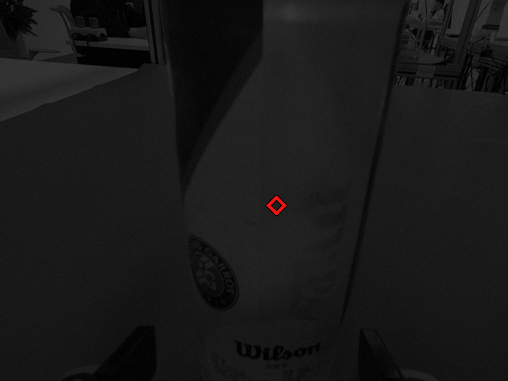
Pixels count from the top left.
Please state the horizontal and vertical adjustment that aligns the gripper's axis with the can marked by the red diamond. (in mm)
right by 10 / up by 71
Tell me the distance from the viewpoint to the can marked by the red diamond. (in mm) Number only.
100
